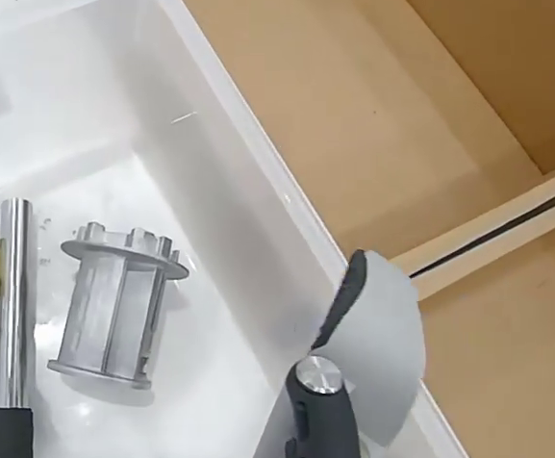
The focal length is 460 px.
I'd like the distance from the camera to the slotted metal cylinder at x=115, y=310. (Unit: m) Close to 0.192 m.
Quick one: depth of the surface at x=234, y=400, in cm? Roughly 22.2 cm from the viewpoint.
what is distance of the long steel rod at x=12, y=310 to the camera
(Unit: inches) 7.7 in or so.
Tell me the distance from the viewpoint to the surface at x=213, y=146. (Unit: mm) Estimated at 191 mm.
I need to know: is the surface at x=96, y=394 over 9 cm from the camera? yes
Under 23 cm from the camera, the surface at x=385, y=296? yes
